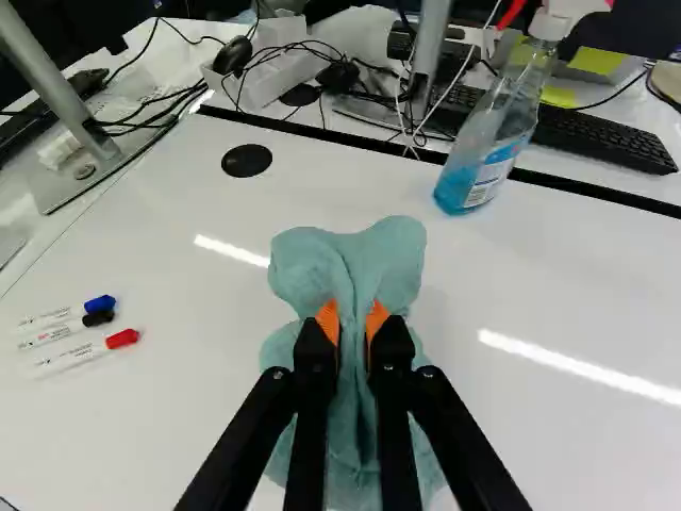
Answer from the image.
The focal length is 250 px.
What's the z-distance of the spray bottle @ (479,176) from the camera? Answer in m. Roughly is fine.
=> about 0.33 meters
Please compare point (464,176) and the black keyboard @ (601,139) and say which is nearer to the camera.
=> point (464,176)
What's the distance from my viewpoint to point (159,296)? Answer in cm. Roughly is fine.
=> about 33 centimeters
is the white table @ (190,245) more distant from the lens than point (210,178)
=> no
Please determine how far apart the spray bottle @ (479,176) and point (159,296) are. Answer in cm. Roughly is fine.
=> about 44 centimeters
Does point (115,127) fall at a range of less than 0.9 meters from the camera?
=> yes
